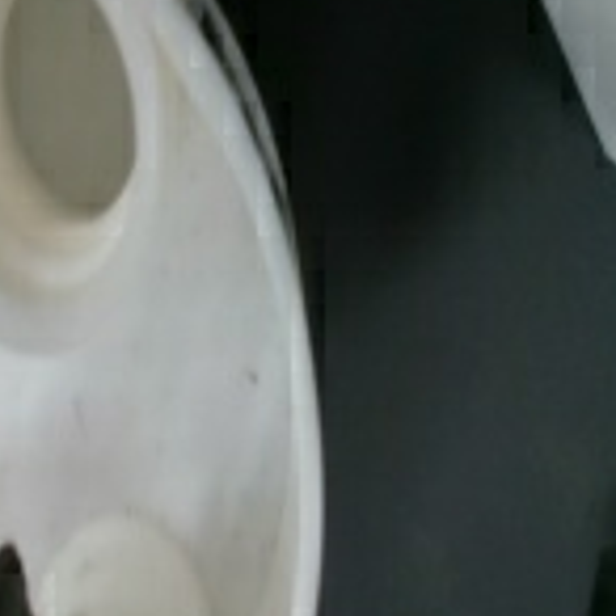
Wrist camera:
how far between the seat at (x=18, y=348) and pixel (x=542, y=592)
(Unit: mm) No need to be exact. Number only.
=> 101
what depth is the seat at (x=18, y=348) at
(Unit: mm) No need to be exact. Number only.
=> 86
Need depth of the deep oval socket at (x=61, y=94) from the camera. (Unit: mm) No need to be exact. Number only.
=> 108
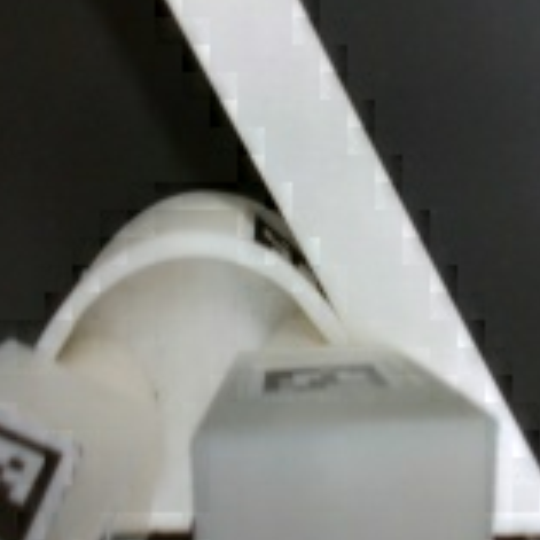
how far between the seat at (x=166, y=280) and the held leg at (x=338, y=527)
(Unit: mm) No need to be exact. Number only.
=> 89
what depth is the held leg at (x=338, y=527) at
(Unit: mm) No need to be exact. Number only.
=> 66
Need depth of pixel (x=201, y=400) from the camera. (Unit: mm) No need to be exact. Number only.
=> 152
